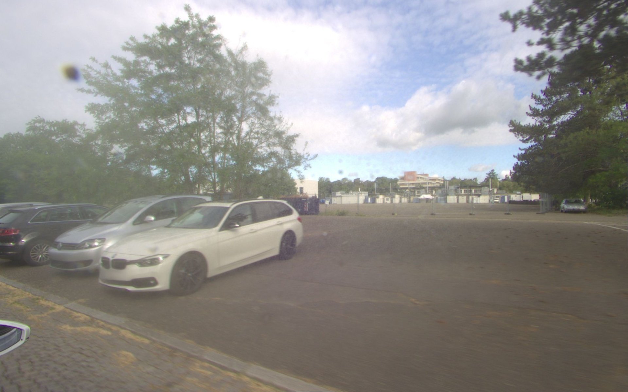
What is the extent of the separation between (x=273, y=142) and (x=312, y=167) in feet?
12.2

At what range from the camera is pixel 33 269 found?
7438 mm

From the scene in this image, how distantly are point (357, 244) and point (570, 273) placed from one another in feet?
16.1

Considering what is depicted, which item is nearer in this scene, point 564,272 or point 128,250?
point 128,250

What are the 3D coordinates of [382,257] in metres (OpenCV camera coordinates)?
(1.60, 1.26, 7.60)

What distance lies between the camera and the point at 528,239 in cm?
955

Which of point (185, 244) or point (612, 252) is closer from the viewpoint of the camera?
point (185, 244)

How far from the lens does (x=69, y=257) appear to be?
20.7ft

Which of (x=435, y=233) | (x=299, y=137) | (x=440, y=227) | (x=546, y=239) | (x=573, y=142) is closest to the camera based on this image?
(x=546, y=239)

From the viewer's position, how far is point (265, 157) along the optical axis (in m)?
19.3

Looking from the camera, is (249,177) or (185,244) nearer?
(185,244)

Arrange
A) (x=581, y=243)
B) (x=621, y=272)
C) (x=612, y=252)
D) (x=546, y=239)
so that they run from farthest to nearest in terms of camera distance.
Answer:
1. (x=546, y=239)
2. (x=581, y=243)
3. (x=612, y=252)
4. (x=621, y=272)

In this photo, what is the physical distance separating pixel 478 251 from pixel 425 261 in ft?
6.35

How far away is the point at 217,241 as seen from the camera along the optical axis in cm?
573

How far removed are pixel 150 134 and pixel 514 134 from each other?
43531 millimetres

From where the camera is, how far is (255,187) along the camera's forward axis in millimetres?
20864

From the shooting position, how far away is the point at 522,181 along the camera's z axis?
123 ft

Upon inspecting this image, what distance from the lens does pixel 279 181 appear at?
21.2 metres

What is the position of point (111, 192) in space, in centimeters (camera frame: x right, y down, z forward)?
(-810, -38, 1279)

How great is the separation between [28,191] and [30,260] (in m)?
74.9

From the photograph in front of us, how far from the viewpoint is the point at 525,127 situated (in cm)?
3845

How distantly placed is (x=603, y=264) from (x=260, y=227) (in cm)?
692

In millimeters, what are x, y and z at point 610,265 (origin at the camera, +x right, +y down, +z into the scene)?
(5805, 1196, 6295)
